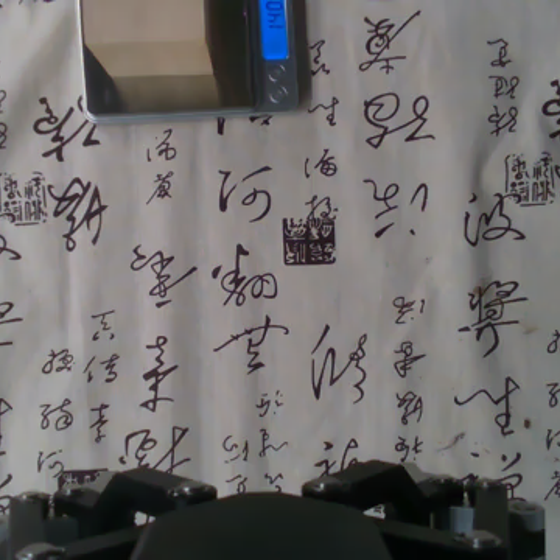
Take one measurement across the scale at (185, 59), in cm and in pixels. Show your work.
Actual size ≈ 12.9 cm
Opposite edges: (83, 62), (303, 53)
Size in pixels = √((303 − 83)² + (62 − 53)²) = 220 px
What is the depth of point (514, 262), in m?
0.42
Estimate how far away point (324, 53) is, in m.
0.42
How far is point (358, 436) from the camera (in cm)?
41.8
